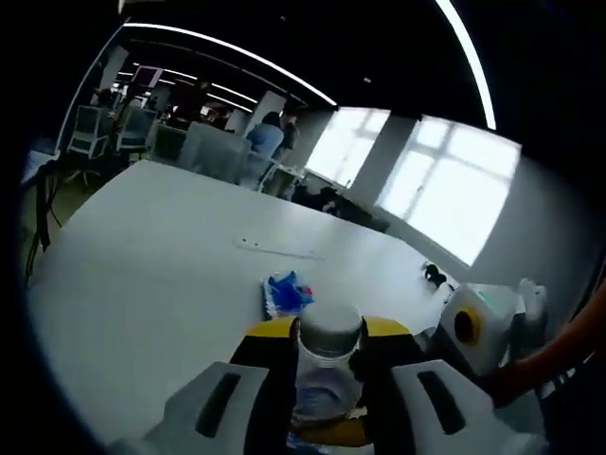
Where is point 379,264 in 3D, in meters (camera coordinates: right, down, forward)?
(0.252, 0.139, 0.862)

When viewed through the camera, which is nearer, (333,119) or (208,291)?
(208,291)

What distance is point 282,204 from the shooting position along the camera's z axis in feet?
3.400

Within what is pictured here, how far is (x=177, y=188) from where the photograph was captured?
1.822ft

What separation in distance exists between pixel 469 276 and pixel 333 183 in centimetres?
274.8

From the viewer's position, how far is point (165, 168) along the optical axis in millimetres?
654

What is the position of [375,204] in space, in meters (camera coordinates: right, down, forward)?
(0.787, -0.438, 2.903)

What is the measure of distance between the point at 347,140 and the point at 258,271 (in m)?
3.801

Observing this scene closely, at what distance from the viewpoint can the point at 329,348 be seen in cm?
9.1

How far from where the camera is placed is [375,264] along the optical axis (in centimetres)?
83.4

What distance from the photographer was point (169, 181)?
563 millimetres

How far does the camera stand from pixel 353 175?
3.376 meters

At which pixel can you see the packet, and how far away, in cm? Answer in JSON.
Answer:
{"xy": [288, 292], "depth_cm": 33.8}

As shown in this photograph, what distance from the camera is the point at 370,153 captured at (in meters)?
3.139

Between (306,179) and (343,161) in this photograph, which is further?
(343,161)

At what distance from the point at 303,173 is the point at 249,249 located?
3028 mm

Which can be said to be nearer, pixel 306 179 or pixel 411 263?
pixel 411 263

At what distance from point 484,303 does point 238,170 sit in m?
1.308
